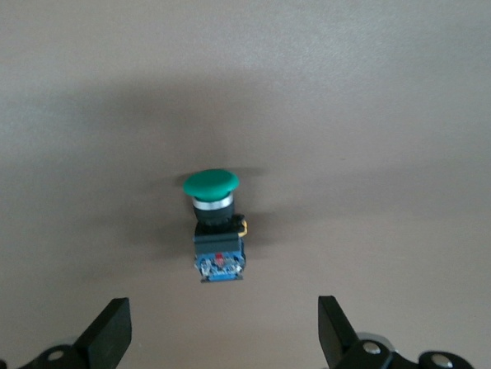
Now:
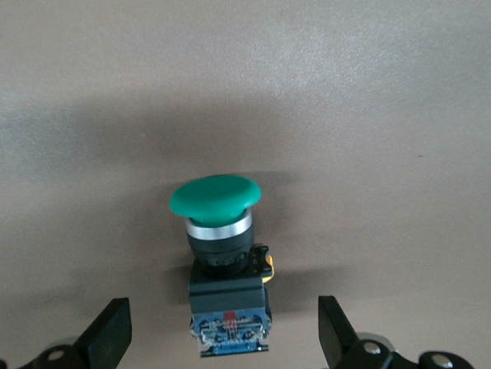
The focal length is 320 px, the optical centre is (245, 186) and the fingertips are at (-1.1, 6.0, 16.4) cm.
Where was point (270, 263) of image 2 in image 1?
[244, 225]
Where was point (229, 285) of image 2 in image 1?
[219, 237]
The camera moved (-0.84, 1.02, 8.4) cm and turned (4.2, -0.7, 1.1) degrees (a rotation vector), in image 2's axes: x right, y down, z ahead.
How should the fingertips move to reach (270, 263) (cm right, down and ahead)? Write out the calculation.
Same point in image 1: (244, 225)
Lens distortion: small
Without the rotation = (244, 225) rotated by (-4.2, 0.7, -1.1) degrees = (249, 249)
Disparity in x = 249 - 270 = -21 px
Pixels from centre = 249 - 245 = 4 px
Depth = (focal length * move right - pixels from centre * move ahead) / disparity = (320 * (-0.84) - 4 * 8.4) / (-21) = (-268.8 - 33.6) / (-21) = -302.4 / (-21) = 14.4 cm
Right of the camera = (x - centre x) * depth / focal length = (270 - 245) * 14.4 / 320 = 1.1 cm
Down from the camera = (y - centre y) * depth / focal length = (263 - 186) * 14.4 / 320 = 3.5 cm
From the fingertips = (right, down, depth) - fingertips = (1.1, 3.5, 14.4) - (-1.1, 6.0, 16.4) = (2.2, -2.5, -2.0) cm
Between the fingers? no
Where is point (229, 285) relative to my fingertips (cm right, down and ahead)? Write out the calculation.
Same point in image 1: (219, 237)
Lens distortion: small
Without the rotation = (219, 237) rotated by (-4.2, 0.7, -1.1) degrees = (224, 262)
Disparity in y = 262 - 285 = -23 px
Pixels from centre = 262 - 186 = 76 px
Depth = (focal length * move down - pixels from centre * move ahead) / disparity = (320 * 1.02 - 76 * 8.4) / (-23) = (326.4 - 638.4) / (-23) = -312 / (-23) = 13.6 cm
Right of the camera = (x - centre x) * depth / focal length = (229 - 245) * 13.6 / 320 = -0.7 cm
Down from the camera = (y - centre y) * depth / focal length = (285 - 186) * 13.6 / 320 = 4.2 cm
From the fingertips = (right, down, depth) - fingertips = (-0.7, 4.2, 13.6) - (-1.1, 6.0, 16.4) = (0.4, -1.8, -2.8) cm
Between the fingers? no
